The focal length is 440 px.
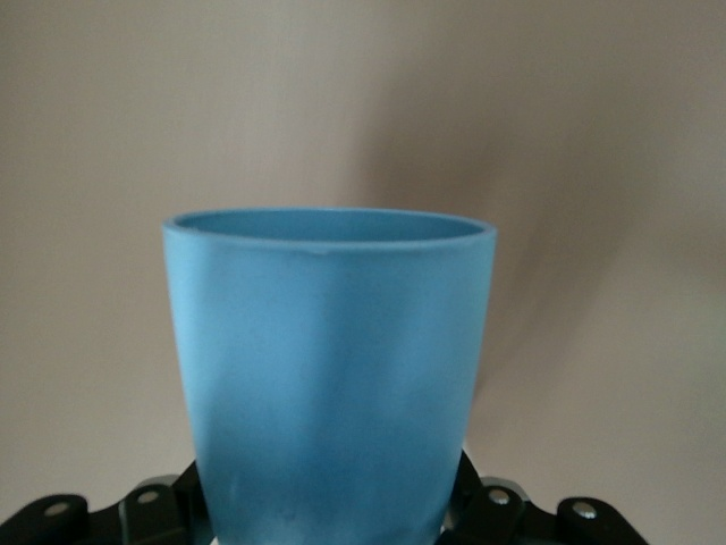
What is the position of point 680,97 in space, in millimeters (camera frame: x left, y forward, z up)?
(-291, 405, 168)

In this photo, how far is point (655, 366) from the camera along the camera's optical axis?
515mm

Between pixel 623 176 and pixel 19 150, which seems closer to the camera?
pixel 19 150

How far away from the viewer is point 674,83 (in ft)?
1.31

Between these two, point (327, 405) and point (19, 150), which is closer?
point (327, 405)

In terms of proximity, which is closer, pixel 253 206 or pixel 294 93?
pixel 294 93

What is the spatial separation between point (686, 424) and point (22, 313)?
77.6 cm

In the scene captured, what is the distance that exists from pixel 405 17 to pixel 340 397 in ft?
1.23

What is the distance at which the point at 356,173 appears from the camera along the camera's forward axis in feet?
1.35

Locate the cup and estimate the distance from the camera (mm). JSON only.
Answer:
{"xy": [330, 362], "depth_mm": 82}

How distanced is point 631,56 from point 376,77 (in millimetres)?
230

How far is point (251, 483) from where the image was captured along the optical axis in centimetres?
9.4

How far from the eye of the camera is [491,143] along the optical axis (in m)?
0.41

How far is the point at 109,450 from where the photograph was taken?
0.51 metres

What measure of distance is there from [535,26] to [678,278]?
1.008ft

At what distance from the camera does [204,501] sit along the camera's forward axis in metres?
0.12

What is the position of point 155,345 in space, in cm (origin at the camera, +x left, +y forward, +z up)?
(22.5, 46.6, -7.3)

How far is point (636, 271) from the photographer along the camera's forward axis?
46.8 centimetres
